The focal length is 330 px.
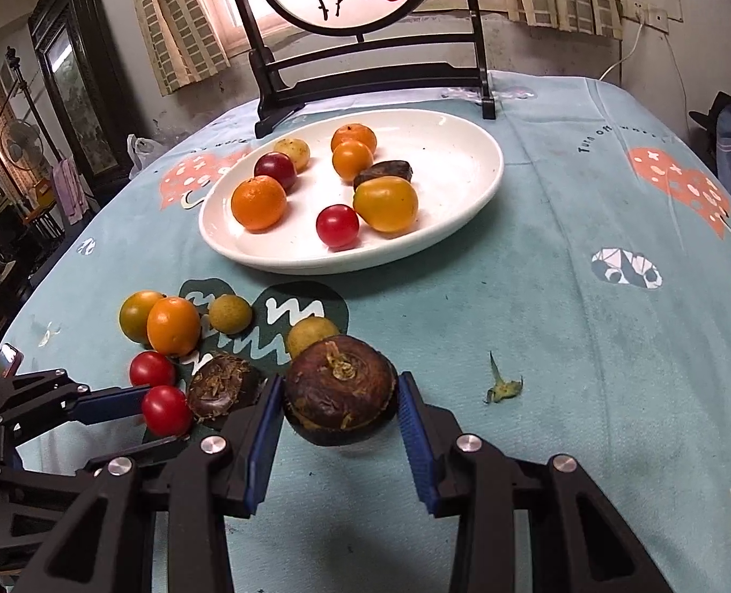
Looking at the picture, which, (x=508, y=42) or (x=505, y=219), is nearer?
(x=505, y=219)

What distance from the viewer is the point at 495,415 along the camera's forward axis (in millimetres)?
133

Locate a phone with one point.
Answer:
(7,361)

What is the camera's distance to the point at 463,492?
6.5 centimetres

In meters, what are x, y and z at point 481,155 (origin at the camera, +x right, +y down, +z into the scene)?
(0.098, -0.117, 0.245)

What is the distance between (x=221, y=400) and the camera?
14.5cm

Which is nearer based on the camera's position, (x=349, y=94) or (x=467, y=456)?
(x=467, y=456)

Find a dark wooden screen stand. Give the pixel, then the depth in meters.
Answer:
(369, 77), 0.419 meters

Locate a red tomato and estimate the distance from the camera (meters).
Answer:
(166, 410), 0.144 meters

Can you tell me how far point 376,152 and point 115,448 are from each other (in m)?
0.338

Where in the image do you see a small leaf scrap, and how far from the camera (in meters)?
(503,385), 0.138 meters

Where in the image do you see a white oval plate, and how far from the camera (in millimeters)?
(476, 201), 179 millimeters

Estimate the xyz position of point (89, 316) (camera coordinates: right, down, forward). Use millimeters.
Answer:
(-277, 20, 246)

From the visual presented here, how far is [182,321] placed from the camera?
0.181 metres

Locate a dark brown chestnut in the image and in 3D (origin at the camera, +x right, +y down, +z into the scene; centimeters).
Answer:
[221, 391], at (-7.0, 4.7, 14.7)

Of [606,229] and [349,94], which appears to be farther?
[349,94]

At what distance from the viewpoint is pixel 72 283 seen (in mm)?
301

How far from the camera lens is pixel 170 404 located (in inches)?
5.79

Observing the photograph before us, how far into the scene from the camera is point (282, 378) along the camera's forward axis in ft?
0.377

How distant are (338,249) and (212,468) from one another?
0.170 meters

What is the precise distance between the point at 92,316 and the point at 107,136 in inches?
58.91

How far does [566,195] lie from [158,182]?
1.680 feet

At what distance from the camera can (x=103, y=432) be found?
15.8cm
